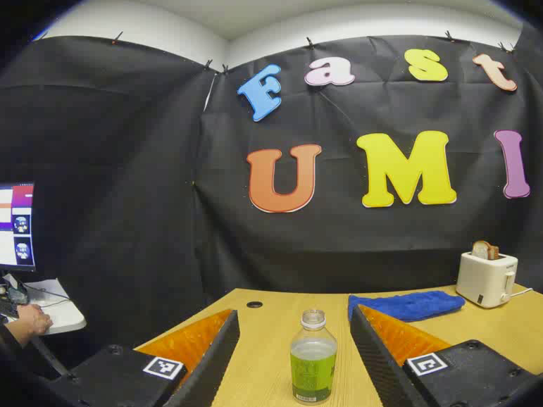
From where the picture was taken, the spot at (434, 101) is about 56.8 centimetres away.
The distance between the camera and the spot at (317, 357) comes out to 17.2 centimetres.
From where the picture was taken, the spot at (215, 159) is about 82.7 centimetres away.
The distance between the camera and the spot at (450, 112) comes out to 54.8 centimetres.
